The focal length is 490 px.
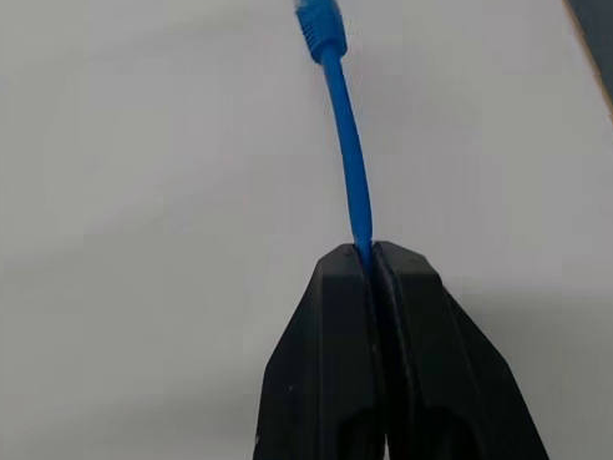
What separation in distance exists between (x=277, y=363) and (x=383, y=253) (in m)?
0.028

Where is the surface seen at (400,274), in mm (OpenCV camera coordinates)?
(15, 7, 76)

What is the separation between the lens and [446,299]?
7.3 centimetres

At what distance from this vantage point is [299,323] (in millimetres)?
74

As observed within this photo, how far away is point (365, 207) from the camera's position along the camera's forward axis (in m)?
0.097

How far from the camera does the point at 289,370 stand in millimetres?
67

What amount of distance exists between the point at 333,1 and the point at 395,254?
0.072 m

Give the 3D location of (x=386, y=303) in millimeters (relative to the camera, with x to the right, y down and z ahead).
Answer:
(13, 12, 76)

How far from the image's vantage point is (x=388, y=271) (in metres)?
0.079

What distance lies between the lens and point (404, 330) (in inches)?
2.66

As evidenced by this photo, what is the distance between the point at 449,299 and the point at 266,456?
1.37 inches

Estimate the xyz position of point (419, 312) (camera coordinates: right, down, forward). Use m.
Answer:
(0.016, 0.012, 0.070)

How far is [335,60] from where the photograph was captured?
114 millimetres

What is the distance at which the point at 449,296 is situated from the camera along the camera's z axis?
7.5cm

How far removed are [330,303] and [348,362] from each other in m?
0.011

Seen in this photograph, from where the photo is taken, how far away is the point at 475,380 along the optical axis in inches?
2.49
